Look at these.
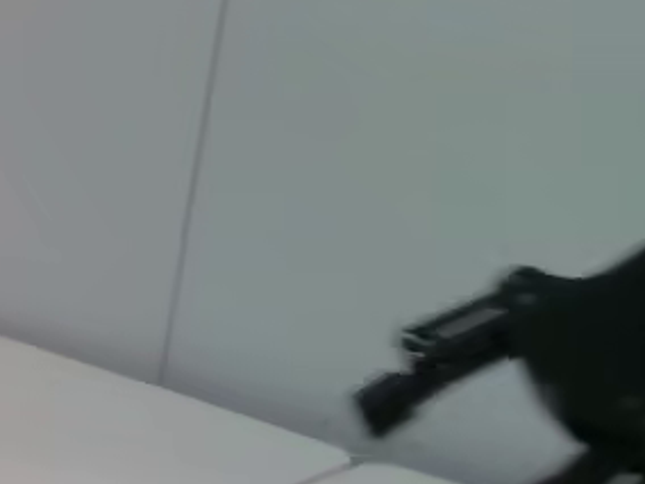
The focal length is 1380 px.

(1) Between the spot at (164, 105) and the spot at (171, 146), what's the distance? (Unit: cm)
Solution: approximately 3.1 cm
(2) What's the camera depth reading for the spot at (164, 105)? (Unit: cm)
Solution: approximately 103.5 cm
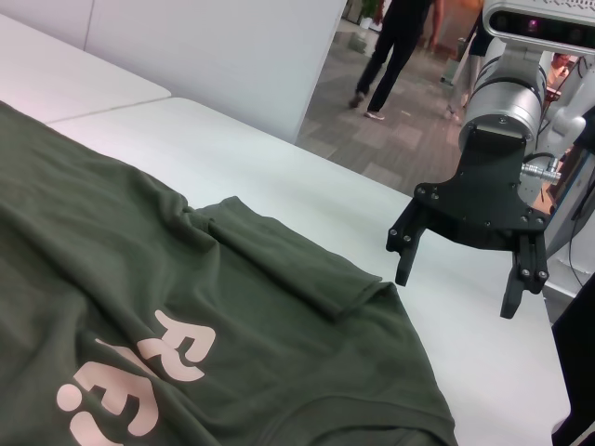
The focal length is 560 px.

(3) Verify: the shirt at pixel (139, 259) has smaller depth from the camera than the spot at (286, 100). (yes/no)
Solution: yes
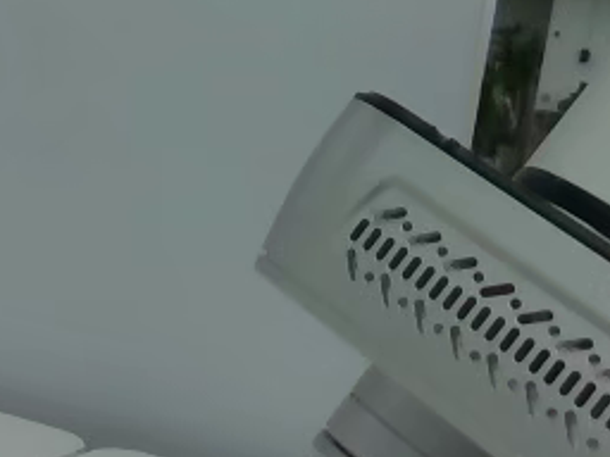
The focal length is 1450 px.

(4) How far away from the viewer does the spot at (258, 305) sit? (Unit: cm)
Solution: approximately 93.9 cm
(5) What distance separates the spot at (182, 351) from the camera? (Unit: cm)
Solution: approximately 95.8 cm
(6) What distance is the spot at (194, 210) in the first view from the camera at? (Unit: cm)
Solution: approximately 103.0 cm
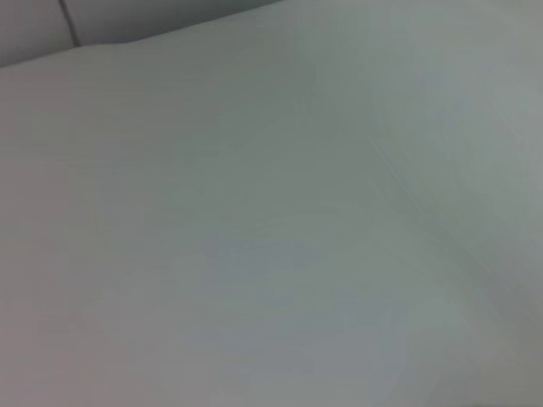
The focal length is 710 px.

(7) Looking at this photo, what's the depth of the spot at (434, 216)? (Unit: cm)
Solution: approximately 46.8 cm
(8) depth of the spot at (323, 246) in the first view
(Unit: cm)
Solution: approximately 98.2 cm
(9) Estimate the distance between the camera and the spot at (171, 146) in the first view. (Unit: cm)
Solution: approximately 103.4 cm
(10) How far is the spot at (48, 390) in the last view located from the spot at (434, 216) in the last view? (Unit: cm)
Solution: approximately 25.8 cm
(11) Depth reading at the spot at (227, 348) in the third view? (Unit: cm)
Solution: approximately 94.8 cm
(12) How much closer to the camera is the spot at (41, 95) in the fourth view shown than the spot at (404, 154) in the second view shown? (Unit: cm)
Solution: 313.9 cm
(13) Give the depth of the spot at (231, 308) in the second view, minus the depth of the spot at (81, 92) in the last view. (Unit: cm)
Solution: -25.6 cm
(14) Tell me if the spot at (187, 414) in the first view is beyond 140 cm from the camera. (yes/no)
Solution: no
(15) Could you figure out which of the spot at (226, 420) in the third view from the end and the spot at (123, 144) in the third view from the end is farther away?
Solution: the spot at (123, 144) in the third view from the end
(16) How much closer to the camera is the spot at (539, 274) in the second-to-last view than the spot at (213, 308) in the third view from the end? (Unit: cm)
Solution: 6.7 cm
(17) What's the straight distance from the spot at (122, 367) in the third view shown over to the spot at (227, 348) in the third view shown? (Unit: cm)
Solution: approximately 7.8 cm
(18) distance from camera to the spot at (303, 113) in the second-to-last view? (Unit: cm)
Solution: approximately 91.7 cm
